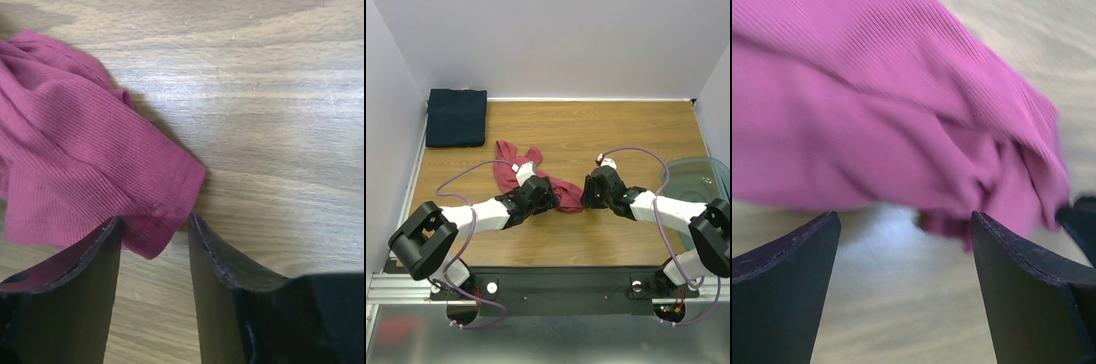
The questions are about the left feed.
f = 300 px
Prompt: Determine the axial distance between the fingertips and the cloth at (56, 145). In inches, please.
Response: roughly 1.2 in

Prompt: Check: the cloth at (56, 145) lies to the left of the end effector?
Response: yes

